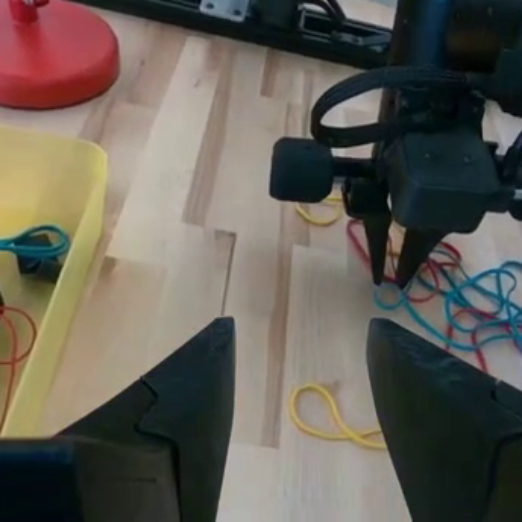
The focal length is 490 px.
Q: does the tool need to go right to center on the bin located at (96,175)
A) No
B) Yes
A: A
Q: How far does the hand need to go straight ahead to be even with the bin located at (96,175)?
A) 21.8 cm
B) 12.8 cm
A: A
